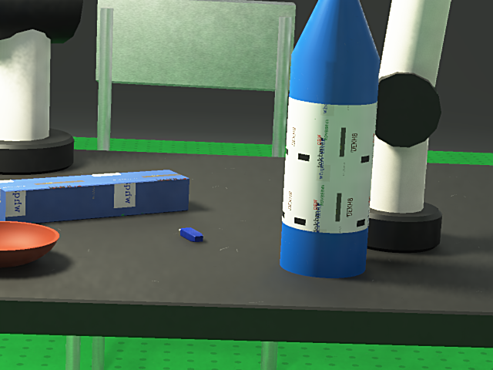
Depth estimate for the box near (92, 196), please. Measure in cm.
123.8 centimetres
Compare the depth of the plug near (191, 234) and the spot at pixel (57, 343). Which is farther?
The spot at pixel (57, 343)
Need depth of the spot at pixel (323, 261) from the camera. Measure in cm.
107.3 centimetres
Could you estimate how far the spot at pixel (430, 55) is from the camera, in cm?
115.1 centimetres
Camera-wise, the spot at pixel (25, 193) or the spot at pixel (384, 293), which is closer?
The spot at pixel (384, 293)
